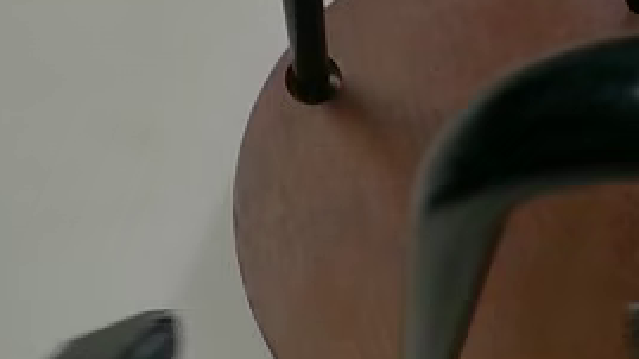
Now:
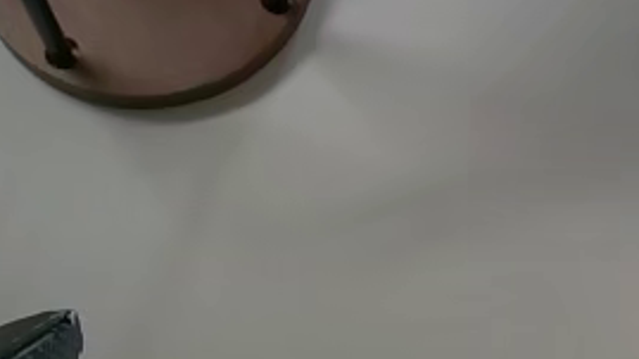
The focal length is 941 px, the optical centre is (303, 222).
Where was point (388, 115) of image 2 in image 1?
out of view
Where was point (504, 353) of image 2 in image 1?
out of view
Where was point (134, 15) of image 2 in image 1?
[527, 348]
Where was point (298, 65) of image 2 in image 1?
out of view
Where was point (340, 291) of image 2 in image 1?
out of view
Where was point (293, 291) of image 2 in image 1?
out of view
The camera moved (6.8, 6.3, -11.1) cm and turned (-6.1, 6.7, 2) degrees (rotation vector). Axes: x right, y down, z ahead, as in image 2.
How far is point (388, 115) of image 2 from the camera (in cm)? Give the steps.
In image 1: out of view, so can't triangulate
Depth ~ 27.3 cm
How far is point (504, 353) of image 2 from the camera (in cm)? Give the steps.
In image 1: out of view, so can't triangulate
Depth ~ 26.0 cm
